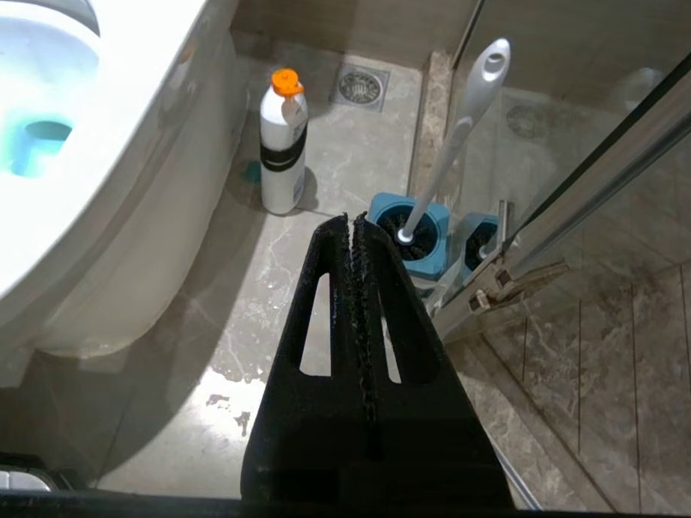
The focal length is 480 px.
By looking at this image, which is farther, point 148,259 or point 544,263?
point 148,259

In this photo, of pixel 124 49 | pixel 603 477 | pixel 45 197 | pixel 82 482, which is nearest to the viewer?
pixel 45 197

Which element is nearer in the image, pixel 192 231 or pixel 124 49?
pixel 124 49

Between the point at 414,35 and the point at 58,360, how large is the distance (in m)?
0.77

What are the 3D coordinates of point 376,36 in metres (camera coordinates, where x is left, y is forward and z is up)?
(-0.049, 0.859, 0.394)

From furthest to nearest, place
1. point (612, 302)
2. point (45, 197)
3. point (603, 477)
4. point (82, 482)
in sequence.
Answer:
1. point (612, 302)
2. point (603, 477)
3. point (82, 482)
4. point (45, 197)

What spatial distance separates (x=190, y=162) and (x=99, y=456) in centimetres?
39.1

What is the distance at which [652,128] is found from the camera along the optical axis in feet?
0.81

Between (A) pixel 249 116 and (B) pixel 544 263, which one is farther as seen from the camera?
(A) pixel 249 116

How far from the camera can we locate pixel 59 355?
0.62 meters

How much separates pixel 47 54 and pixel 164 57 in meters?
0.20

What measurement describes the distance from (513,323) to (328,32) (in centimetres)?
58.8

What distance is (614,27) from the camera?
0.76m

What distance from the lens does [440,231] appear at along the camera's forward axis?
58.4 cm

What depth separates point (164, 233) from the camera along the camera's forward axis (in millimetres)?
587

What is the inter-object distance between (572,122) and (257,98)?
0.56 m

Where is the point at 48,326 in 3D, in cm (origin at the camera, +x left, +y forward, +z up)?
(26.8, 40.7, -6.1)

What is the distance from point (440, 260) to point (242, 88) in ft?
1.51

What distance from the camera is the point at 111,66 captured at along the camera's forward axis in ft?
1.17

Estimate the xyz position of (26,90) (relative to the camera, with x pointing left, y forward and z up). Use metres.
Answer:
(0.354, 0.498, 0.186)

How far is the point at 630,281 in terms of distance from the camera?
0.76 meters

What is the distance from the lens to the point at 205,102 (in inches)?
24.61

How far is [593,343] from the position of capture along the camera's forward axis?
27.92 inches
